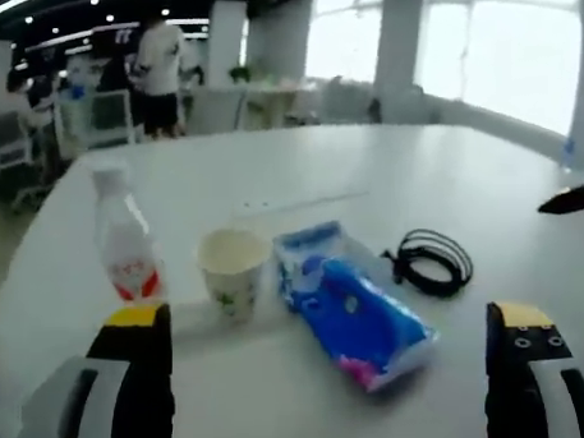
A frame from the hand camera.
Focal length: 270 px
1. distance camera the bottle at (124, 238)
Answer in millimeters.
Roughly 176 millimetres
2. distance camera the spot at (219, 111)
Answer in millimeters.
Roughly 1479 millimetres
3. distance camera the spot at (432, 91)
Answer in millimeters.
Roughly 2278 millimetres
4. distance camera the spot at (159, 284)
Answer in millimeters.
Roughly 206 millimetres
